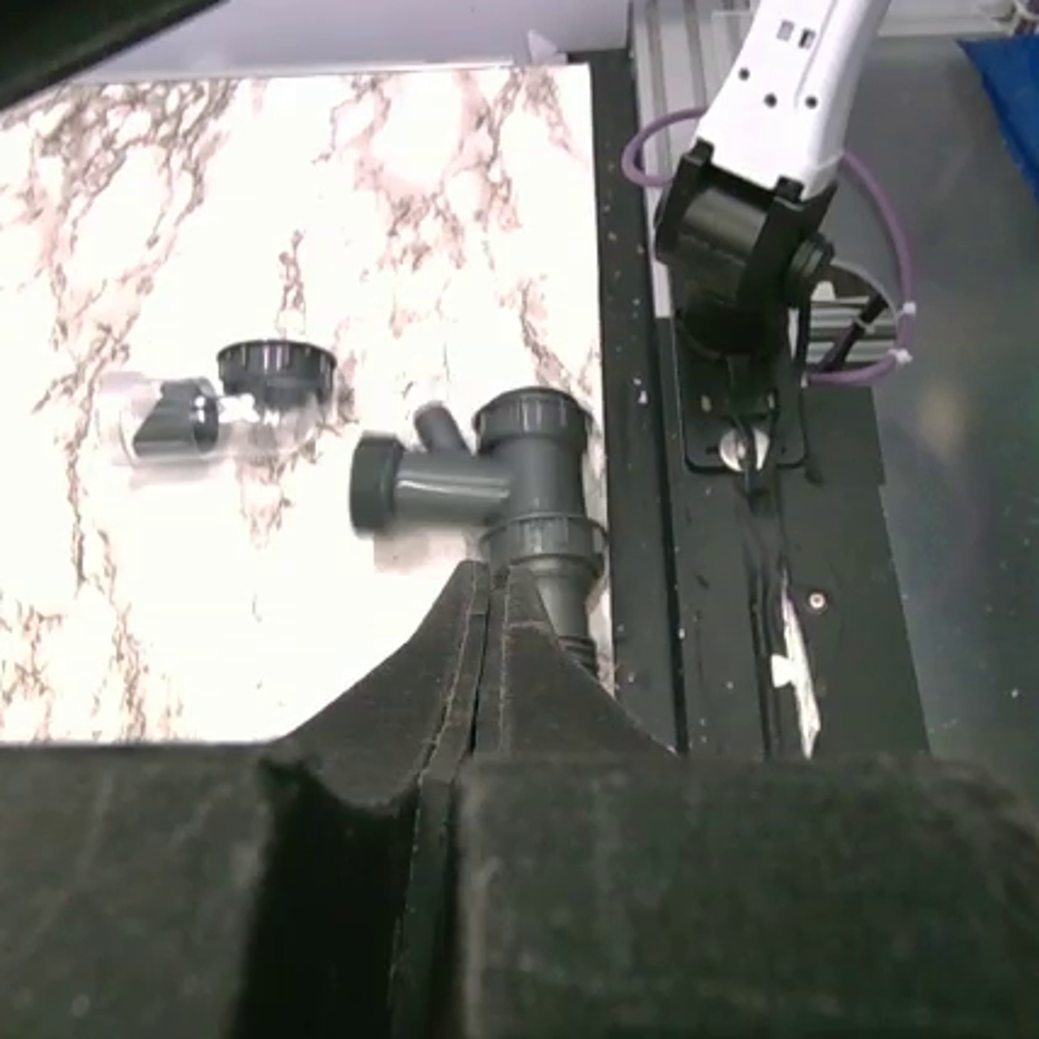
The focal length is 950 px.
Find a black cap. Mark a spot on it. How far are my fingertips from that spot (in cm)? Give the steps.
Where the fingertips would meet: at (494, 590), depth: about 14.9 cm
Black cap: at (290, 375), depth: about 53.7 cm
Ahead = object depth - fingertip depth = 53.7 - 14.9 = 38.8 cm
Right of the fingertips: about -13.2 cm
Down from the fingertips: about -7.3 cm
Straight-line distance = sqrt(ahead^2 + right^2 + down^2) = sqrt(38.8^2 + (-13.2)^2 + (-7.3)^2) = 41.6 cm
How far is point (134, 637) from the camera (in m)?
0.53
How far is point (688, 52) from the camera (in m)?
0.71
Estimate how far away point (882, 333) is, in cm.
58.9
